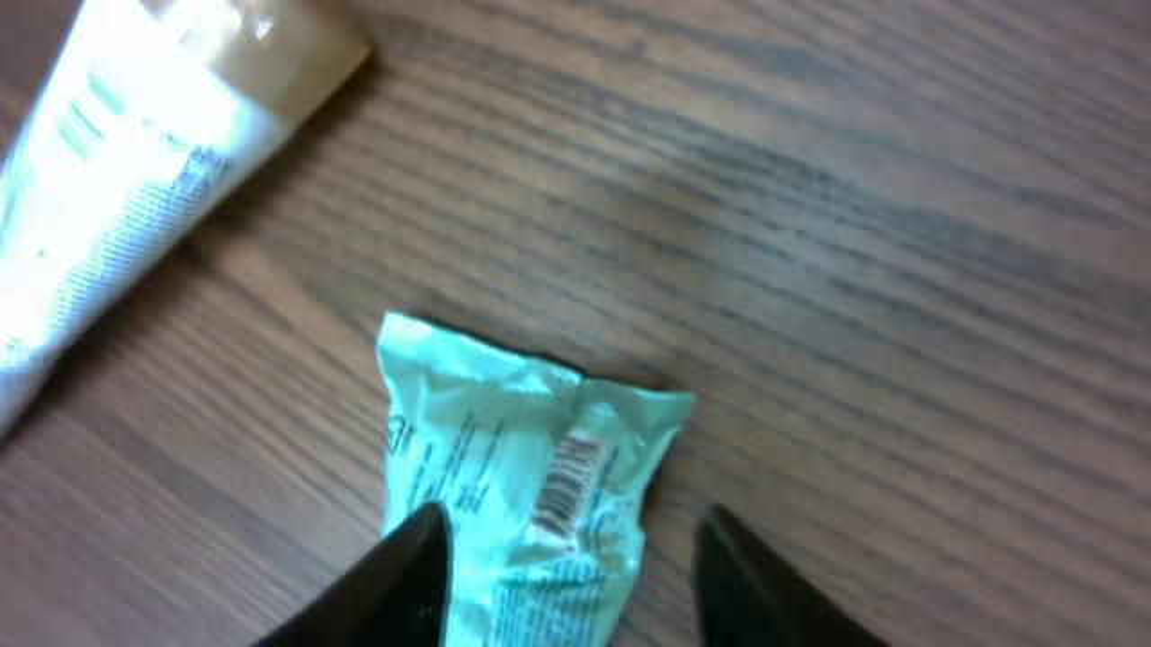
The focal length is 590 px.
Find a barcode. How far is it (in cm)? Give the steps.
Position in the image: (578, 460)
Endpoints: (550, 532), (586, 438)
Apparent span = sqrt((586 - 550)^2 + (532 - 438)^2) = 101 px
True span ≈ 2.4 cm
Depth = focal length * true span / apparent span = 590 * 2.4 / 101 = 14.0 cm
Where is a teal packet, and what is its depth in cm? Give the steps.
Position in the image: (529, 443)
Endpoints: (385, 469), (642, 540)
Apparent span = sqrt((642 - 385)^2 + (540 - 469)^2) = 267 px
True span ≈ 6.8 cm
Depth = focal length * true span / apparent span = 590 * 6.8 / 267 = 15.0 cm
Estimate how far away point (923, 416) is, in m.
0.148
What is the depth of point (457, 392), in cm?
15.1
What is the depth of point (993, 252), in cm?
14.2
